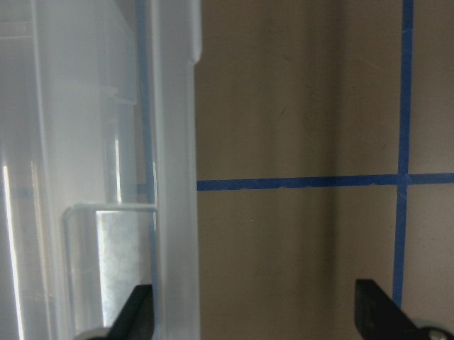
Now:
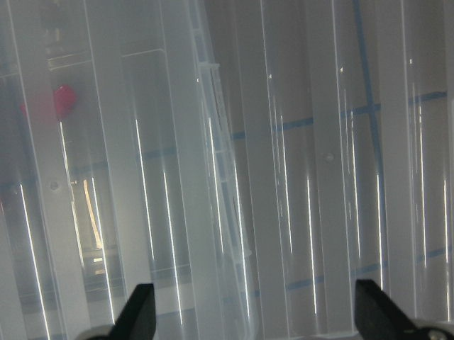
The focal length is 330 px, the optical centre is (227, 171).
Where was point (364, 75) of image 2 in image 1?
[402, 127]
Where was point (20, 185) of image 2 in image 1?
out of view
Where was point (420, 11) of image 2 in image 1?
out of view
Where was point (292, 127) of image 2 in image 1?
[279, 186]
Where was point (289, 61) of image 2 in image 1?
[291, 87]
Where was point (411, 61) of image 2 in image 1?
out of view
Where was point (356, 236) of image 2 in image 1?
out of view
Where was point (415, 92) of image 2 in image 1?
out of view
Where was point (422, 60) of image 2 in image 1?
out of view
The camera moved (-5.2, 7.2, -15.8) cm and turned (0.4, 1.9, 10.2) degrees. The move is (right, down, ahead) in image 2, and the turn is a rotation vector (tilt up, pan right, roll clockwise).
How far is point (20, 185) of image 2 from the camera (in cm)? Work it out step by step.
In image 1: out of view, so can't triangulate
Estimated depth ≈ 44.0 cm
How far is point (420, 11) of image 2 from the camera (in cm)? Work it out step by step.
In image 1: out of view, so can't triangulate
Estimated depth ≈ 46.4 cm
